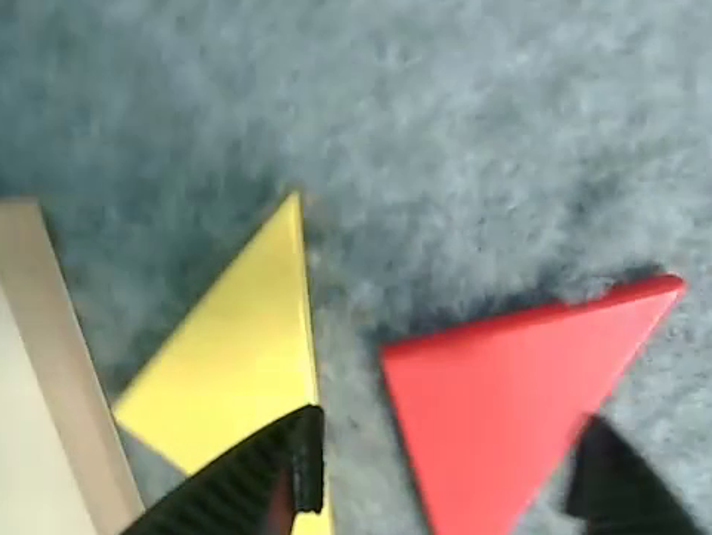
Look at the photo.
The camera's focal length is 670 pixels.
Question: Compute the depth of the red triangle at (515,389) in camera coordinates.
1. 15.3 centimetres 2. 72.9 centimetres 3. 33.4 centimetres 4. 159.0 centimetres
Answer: 1

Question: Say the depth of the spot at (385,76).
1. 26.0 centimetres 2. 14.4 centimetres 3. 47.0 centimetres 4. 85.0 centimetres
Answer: 2

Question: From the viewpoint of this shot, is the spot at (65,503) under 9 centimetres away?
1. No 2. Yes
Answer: 1

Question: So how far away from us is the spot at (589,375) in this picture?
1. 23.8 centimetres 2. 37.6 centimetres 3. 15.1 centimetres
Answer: 3

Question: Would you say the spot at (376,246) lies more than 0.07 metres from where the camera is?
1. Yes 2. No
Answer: 1

